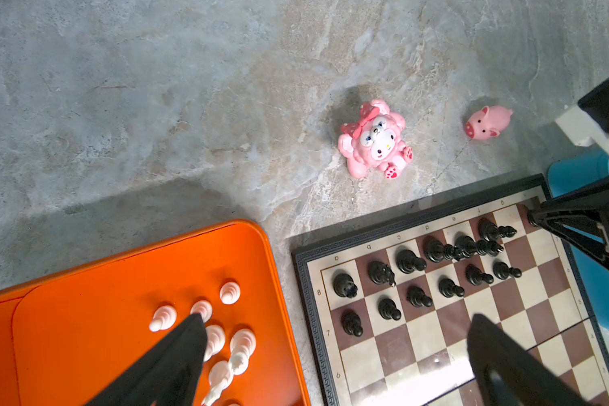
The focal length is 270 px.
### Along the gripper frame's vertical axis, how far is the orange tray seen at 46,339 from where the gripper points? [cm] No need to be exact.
Down: 10 cm.

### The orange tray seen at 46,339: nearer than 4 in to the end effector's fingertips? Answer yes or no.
No.

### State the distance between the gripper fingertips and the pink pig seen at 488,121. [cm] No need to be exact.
About 27 cm.

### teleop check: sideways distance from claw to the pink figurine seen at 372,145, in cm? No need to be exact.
Right: 3 cm.

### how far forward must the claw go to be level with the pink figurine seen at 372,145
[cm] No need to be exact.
About 16 cm.

